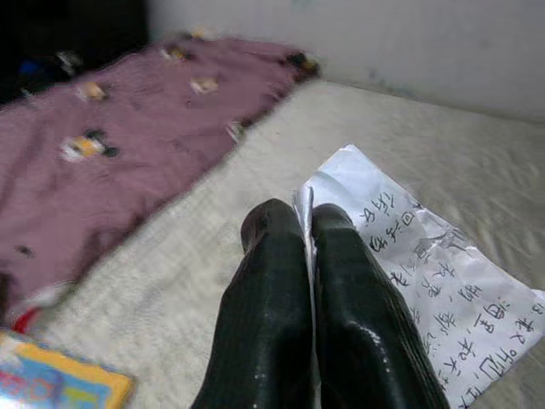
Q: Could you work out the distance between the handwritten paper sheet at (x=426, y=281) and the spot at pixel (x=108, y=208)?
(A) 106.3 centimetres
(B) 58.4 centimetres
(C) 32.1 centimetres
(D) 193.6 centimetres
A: B
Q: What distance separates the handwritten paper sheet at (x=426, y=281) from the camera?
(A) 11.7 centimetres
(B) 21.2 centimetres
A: A
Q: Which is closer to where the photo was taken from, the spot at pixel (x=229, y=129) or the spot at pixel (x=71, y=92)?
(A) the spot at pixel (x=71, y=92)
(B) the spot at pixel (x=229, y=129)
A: B
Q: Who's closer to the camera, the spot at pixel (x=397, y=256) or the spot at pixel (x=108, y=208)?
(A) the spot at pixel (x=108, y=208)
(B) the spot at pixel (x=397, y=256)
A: B
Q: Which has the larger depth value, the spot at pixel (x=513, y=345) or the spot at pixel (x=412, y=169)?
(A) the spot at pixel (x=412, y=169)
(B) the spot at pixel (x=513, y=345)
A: A
